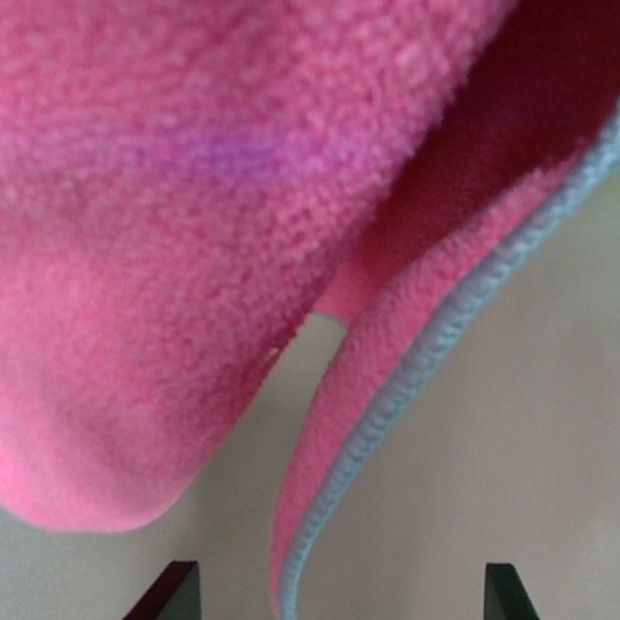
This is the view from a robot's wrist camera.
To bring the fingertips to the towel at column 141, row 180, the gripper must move 2.5cm to the left, 9.6cm up and 6.9cm back.
